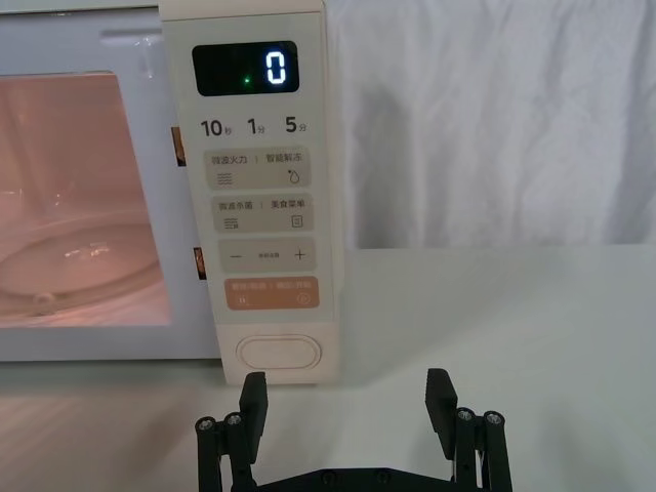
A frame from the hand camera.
Question: What depth would a depth sensor at the camera report for the surface at x=589, y=387?
Answer: 29.1 centimeters.

Question: What depth would a depth sensor at the camera report for the orange rectangular key near x=270, y=295?
Answer: 25.5 centimeters.

Question: What depth would a depth sensor at the camera report for the black display near x=246, y=69?
Answer: 20.1 centimeters.

Question: What depth would a depth sensor at the camera report for the button near x=280, y=352?
Answer: 27.3 centimeters.

Question: What depth would a depth sensor at the camera report for the surface at x=523, y=40?
Answer: 49.0 centimeters.

Question: What depth would a depth sensor at the camera report for the surface at x=534, y=28?
Answer: 48.5 centimeters.

